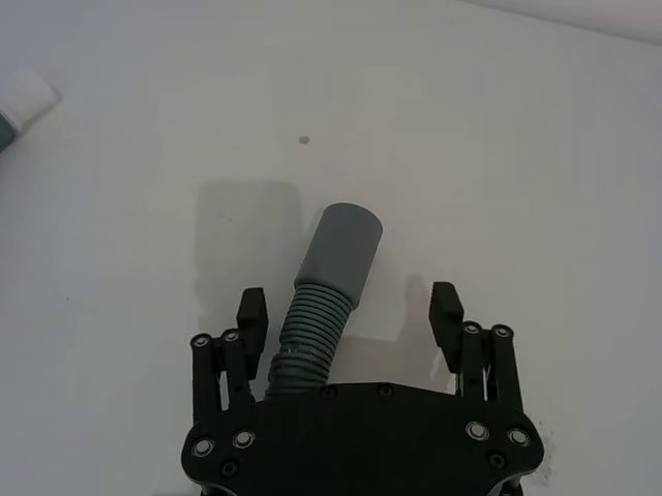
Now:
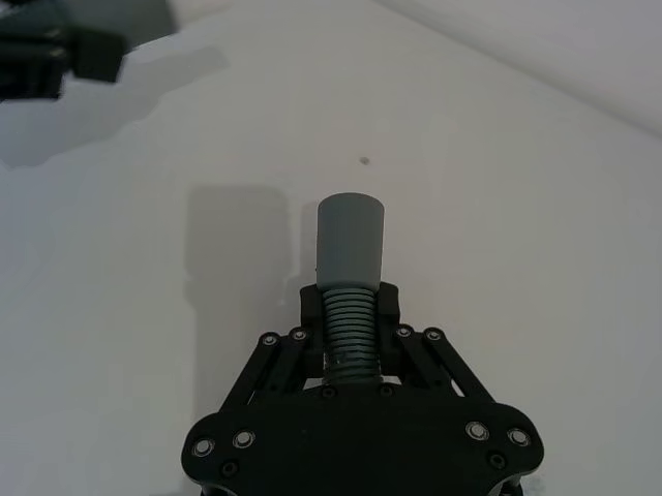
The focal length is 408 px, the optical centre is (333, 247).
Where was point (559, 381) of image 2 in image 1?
[548, 330]
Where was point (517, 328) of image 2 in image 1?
[494, 282]
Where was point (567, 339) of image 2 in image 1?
[549, 282]
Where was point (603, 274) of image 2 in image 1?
[577, 202]
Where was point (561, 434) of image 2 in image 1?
[559, 386]
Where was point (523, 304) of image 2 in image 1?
[496, 255]
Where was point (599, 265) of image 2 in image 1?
[571, 193]
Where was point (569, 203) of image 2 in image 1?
[528, 133]
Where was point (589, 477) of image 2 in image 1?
[596, 424]
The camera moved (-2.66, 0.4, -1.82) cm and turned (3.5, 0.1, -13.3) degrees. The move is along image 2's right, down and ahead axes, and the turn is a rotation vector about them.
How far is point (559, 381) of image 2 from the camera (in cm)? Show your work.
Same point in image 1: (548, 330)
Lens distortion: small
Corrected for the turn = (548, 330) rotated by (-3.5, -0.1, 13.3) degrees = (523, 404)
Parallax in x = 523 - 559 = -36 px
Pixels from centre = 523 - 333 = 190 px
Depth = (focal length * move right - pixels from centre * move ahead) / parallax = (408 * (-2.66) - 190 * (-1.82)) / (-36) = (-1085.28 - (-345.8)) / (-36) = -739.48 / (-36) = 20.5 cm
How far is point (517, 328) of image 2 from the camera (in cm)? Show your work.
Same point in image 1: (494, 282)
Lens distortion: small
Corrected for the turn = (494, 282) rotated by (-3.5, -0.1, 13.3) degrees = (479, 344)
Parallax in x = 479 - 517 = -38 px
Pixels from centre = 479 - 333 = 146 px
Depth = (focal length * move right - pixels from centre * move ahead) / parallax = (408 * (-2.66) - 146 * (-1.82)) / (-38) = (-1085.28 - (-265.72)) / (-38) = -819.56 / (-38) = 21.6 cm
